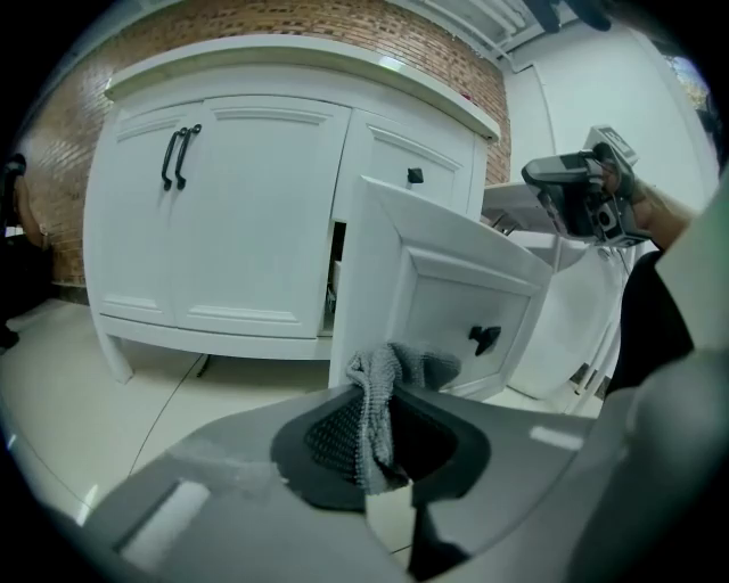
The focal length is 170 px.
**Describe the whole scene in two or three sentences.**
A white cabinet with dark handles and knobs stands on a pale tiled floor in front of a brick wall. One of its lower drawers is pulled open, and a grey textured cloth is at the gripper in the foreground. On the right, a person's hand holds a grey and black device.

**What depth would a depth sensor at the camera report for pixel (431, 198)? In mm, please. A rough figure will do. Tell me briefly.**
About 316 mm from the camera.

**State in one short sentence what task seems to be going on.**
A grey cloth seems to be being put into or taken out of a cabinet drawer.

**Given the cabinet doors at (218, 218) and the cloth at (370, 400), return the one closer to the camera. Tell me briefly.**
Looks like the cloth.

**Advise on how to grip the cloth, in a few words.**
Pinch a bunched fold firmly.

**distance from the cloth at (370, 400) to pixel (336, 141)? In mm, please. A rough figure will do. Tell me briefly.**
Looks like 360 mm.

